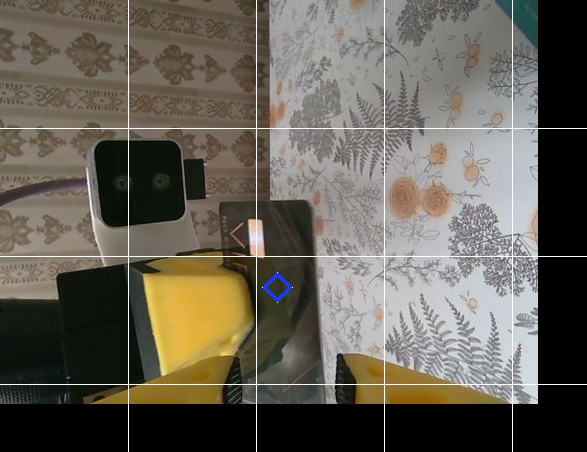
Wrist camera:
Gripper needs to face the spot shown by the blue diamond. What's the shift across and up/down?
Left 3 millimetres / up 14 millimetres.
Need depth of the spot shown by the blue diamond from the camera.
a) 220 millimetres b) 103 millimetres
b
